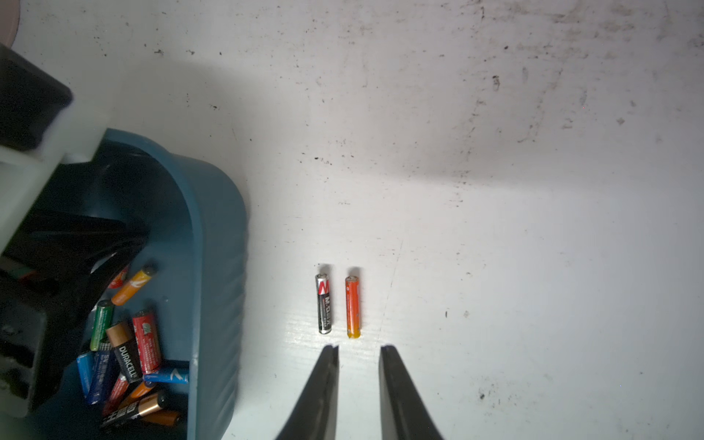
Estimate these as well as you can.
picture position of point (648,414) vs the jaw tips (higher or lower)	lower
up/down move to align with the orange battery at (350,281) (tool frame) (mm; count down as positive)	+31
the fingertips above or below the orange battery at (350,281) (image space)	below
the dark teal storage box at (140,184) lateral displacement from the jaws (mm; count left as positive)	+172
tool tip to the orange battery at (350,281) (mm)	86
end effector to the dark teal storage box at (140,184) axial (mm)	125
